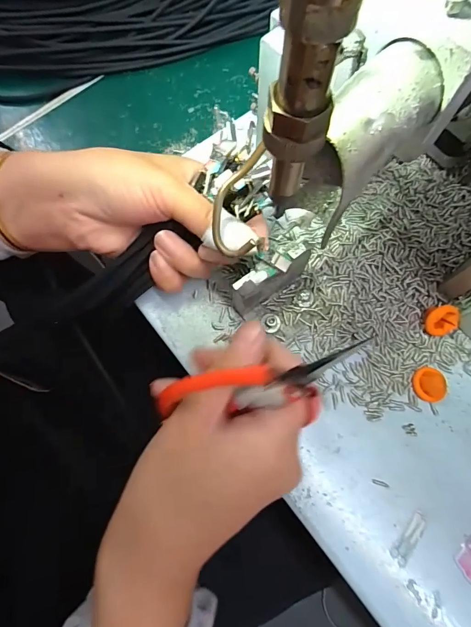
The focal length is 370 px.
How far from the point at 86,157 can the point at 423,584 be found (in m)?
0.283

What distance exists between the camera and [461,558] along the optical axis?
19.5 cm

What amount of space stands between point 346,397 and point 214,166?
0.152 meters

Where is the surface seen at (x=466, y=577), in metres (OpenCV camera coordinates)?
(0.121, 0.139, 0.193)

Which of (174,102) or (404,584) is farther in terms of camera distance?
(174,102)

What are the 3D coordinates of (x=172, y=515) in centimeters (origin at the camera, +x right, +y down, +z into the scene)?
(-2.7, 8.7, 15.9)

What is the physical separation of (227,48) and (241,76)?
0.111ft

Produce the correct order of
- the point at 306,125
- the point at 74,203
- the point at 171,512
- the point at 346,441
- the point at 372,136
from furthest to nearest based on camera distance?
1. the point at 346,441
2. the point at 74,203
3. the point at 171,512
4. the point at 372,136
5. the point at 306,125

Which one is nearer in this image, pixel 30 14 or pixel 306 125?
pixel 306 125

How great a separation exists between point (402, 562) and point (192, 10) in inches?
16.71

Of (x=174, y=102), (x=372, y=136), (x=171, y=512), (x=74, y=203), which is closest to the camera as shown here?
(x=372, y=136)

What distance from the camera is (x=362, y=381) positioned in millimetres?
222

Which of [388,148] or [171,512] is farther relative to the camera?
[171,512]

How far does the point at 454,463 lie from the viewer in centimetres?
21.0

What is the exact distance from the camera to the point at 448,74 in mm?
124

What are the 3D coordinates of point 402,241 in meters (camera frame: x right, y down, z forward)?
(0.112, -0.048, 0.246)

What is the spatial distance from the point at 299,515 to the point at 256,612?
0.264 m

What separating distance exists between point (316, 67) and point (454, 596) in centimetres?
24.8

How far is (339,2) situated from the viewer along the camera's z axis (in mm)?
72

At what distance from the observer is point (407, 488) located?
0.675 feet

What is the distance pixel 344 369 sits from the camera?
0.736ft

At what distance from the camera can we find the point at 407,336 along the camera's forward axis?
0.229m

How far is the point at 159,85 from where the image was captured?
12.08 inches
